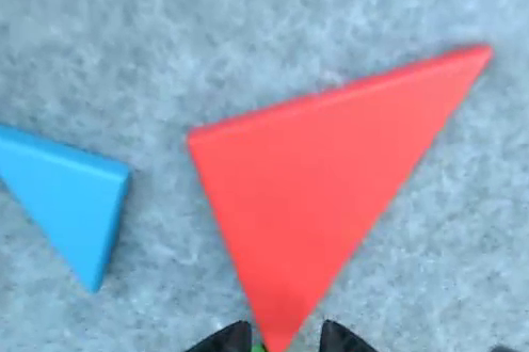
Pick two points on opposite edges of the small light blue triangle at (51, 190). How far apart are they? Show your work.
Actual size ≈ 2.0 cm
Endpoints: (27, 210), (97, 155)
Size in pixels = √((97 - 27)² + (210 - 155)²) = 89 px
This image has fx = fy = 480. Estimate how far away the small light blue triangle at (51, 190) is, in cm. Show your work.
Distance = focal length × actual size / size in pixels = 480 × 2.0 / 89 = 10.8 cm
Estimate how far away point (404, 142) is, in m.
0.11
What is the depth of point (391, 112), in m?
0.10
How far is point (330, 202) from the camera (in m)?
0.11
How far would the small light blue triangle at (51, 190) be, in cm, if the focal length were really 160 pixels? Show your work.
Distance = focal length × actual size / size in pixels = 160 × 2.0 / 89 = 3.6 cm
